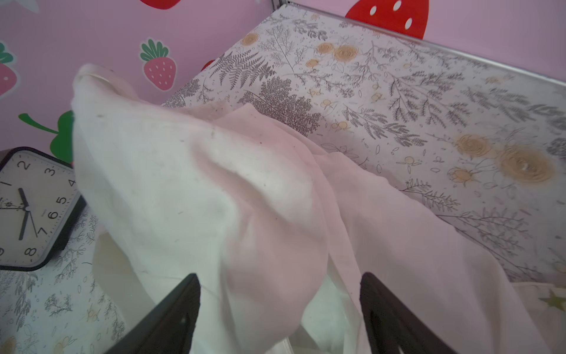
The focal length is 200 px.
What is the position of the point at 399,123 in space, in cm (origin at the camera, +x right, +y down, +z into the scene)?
(15.0, -5.8, 24.9)

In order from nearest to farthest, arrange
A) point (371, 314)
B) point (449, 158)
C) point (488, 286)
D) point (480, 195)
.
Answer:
point (371, 314), point (488, 286), point (480, 195), point (449, 158)

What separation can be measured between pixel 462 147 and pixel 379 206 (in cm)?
11.7

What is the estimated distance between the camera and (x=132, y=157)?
116 mm

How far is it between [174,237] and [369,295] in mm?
110

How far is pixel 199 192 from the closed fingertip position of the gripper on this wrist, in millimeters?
61

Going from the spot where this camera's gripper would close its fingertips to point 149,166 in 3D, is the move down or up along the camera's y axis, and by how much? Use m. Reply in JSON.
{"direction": "up", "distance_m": 0.054}

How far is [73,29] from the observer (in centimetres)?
32.1

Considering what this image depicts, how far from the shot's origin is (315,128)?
279 mm

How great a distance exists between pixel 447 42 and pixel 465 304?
331mm

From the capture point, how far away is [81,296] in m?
0.256

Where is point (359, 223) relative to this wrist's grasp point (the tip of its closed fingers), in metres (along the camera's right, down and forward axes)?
(0.080, -0.003, 0.103)

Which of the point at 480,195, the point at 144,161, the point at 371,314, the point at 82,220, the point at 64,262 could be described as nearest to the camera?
the point at 371,314

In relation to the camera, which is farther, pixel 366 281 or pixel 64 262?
pixel 64 262

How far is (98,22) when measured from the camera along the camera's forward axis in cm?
33.4

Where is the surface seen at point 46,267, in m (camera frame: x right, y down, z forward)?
(-0.345, 0.132, 0.293)

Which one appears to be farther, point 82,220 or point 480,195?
point 82,220

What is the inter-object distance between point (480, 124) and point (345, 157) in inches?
6.16

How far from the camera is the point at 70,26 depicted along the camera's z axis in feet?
1.042

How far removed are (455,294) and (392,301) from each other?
0.144m

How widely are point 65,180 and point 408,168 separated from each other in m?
0.493

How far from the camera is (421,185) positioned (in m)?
0.211

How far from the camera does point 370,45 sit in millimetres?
325

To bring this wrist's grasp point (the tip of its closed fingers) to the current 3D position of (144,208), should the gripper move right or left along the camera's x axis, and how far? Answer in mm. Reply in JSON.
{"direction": "left", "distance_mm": 83}

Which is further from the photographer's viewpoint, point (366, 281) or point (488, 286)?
point (488, 286)

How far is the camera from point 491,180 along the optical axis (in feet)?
0.643

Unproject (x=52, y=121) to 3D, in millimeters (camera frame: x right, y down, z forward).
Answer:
(-420, -88, 365)
